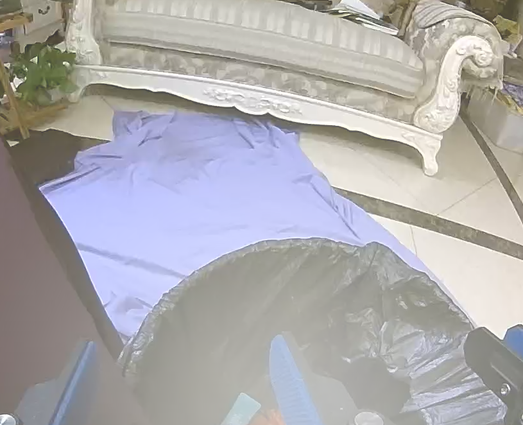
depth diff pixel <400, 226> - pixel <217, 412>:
0.98 meters
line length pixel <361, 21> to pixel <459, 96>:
0.48 meters
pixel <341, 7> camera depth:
1.61 meters
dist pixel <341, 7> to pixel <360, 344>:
1.69 meters
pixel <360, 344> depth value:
0.31 meters
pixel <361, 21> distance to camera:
1.44 meters
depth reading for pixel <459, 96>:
1.39 meters
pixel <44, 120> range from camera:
1.38 meters
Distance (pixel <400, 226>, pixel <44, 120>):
1.40 meters
